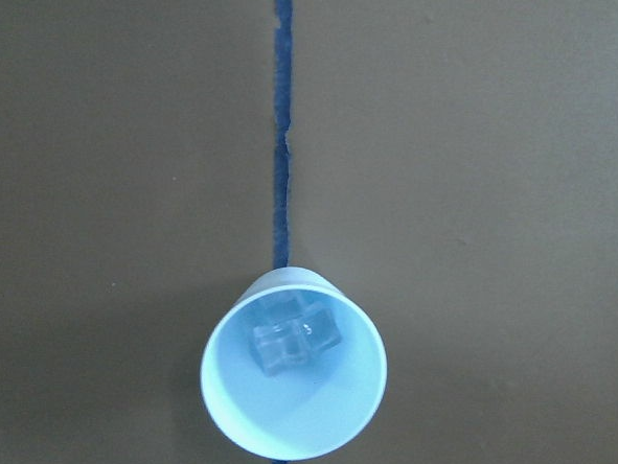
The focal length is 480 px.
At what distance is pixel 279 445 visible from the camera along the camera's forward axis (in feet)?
0.697

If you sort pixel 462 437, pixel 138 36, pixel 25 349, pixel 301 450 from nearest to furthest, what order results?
pixel 301 450 < pixel 138 36 < pixel 25 349 < pixel 462 437

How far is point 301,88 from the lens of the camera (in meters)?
0.262

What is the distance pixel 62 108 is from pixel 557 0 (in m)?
0.274

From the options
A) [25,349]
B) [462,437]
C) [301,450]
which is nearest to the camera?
[301,450]

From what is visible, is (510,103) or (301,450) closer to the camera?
(301,450)

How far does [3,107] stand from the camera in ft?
0.837

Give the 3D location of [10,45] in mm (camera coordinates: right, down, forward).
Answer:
(-154, -97, 251)

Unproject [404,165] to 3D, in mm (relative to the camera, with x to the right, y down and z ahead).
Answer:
(54, -37, 272)

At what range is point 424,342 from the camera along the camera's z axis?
28.8 centimetres

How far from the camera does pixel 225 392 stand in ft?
0.713

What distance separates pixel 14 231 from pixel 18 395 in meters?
0.096

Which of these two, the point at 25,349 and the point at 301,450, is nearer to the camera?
the point at 301,450

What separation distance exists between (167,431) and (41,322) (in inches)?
3.77

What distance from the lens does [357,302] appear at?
0.283 m

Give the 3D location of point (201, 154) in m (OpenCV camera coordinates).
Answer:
(-0.059, -0.043, 0.265)

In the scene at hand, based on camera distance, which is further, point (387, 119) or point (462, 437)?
point (462, 437)

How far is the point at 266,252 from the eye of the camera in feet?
0.902

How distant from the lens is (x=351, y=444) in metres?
0.296

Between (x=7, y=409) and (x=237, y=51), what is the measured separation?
0.241m

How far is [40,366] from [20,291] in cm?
4.5

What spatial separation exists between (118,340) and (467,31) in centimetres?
26.0

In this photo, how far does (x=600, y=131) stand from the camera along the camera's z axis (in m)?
0.275
